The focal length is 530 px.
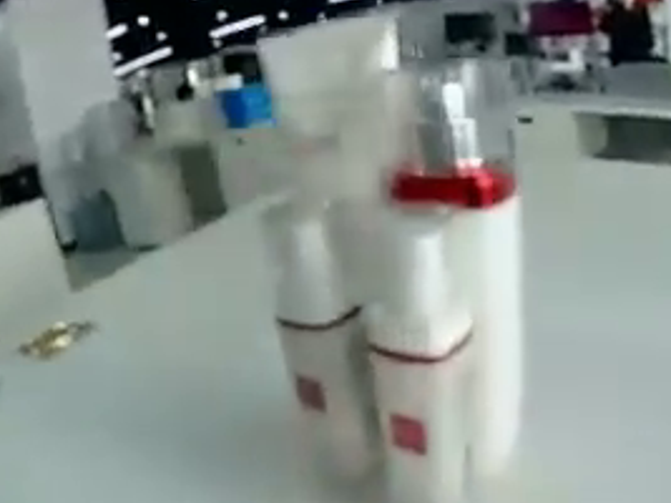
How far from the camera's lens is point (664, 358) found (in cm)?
25.6

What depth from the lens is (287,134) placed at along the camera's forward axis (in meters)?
0.204

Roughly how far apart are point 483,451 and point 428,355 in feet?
0.239

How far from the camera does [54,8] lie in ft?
12.399

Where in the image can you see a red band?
(468,187)

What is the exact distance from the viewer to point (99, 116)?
3.578 meters

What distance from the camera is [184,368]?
34.1cm

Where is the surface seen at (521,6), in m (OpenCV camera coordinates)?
(1.947, -2.733, 5.014)

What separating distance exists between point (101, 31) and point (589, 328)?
195.80 inches

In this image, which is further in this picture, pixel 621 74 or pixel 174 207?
pixel 174 207

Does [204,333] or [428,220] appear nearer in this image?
[428,220]

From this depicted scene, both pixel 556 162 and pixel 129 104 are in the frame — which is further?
pixel 129 104

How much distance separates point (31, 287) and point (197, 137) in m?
1.655

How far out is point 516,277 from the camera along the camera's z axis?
6.96 inches

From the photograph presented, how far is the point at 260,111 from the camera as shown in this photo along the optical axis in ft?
9.581

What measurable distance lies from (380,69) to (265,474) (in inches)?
7.10

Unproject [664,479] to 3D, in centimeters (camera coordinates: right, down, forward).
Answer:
(14.0, 8.8, 17.4)

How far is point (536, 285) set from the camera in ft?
1.232

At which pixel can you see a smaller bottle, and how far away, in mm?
[413, 416], 159 mm
